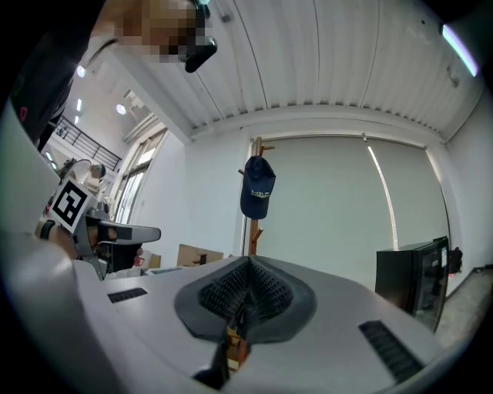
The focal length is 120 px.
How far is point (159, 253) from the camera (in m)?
1.37
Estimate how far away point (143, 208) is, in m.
1.89
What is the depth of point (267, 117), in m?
1.52
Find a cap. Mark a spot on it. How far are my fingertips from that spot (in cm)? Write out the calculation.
Where the fingertips would meet: at (241, 253), depth ≈ 10.7 cm
Cap: at (259, 178), depth ≈ 55.0 cm
Ahead = object depth - fingertip depth = 55.0 - 10.7 = 44.3 cm
Right of the fingertips ≈ 5.8 cm
Down from the fingertips ≈ -14.7 cm
Distance = sqrt(ahead^2 + right^2 + down^2) = sqrt(44.3^2 + 5.8^2 + (-14.7)^2) = 47.0 cm
